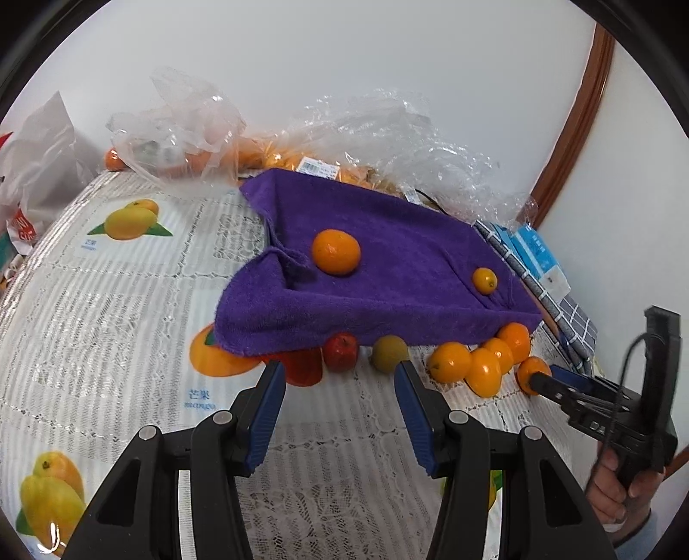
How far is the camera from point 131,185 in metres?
0.218

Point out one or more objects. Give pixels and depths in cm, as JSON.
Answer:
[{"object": "green fruit", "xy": [389, 354], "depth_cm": 16.6}, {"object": "red apple", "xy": [342, 352], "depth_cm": 15.3}, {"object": "tablecloth", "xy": [128, 302], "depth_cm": 13.5}, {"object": "purple towel", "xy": [387, 275], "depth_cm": 25.0}]

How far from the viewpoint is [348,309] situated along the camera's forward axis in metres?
0.156

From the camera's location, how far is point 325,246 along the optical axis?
0.205m

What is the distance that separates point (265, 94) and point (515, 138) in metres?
0.578

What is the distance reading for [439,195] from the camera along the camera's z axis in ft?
1.370

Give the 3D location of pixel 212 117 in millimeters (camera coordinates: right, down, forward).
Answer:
(-120, -170, 184)

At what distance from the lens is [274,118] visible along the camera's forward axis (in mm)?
350

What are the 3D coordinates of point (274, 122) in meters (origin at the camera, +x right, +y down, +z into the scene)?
(-0.106, -0.284, 0.351)

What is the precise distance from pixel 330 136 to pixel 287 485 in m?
0.444

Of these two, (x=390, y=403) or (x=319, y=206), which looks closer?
(x=390, y=403)

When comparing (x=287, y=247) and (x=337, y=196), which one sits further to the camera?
(x=337, y=196)

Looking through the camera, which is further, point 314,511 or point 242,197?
point 242,197

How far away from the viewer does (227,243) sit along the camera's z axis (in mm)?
209

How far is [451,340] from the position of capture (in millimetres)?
207

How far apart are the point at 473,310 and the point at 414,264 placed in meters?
0.101

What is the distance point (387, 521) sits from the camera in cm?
9.9

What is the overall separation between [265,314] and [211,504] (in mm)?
106
